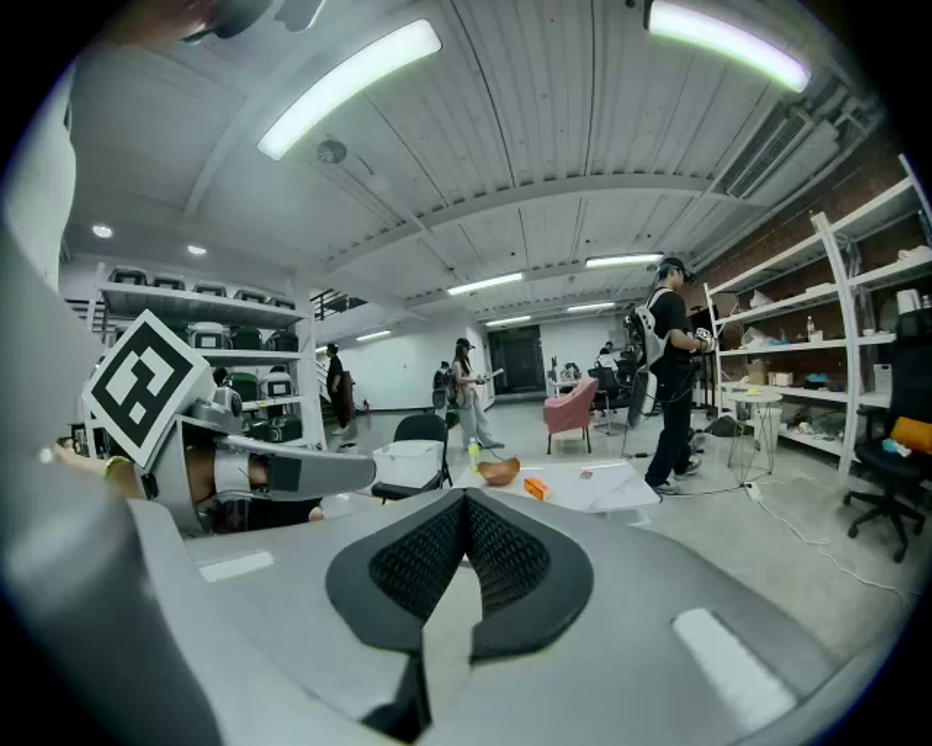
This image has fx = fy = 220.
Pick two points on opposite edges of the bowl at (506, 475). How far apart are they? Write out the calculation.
Real size ≈ 21.2 cm
Edges: (481, 475), (519, 470)
Size in the image = sqrt((519 - 481)^2 + (475 - 470)^2) = 38 px
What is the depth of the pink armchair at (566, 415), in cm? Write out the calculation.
Real size ≈ 53.8 cm
Edges: (543, 415), (589, 415)
Size in the image = 589 - 543 = 46 px
Distance from the camera = focal length * real size / size in the image = 220 * 53.8 / 46 = 257.3 cm
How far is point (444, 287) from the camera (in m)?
4.165
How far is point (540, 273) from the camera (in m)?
3.622
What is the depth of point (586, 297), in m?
4.934
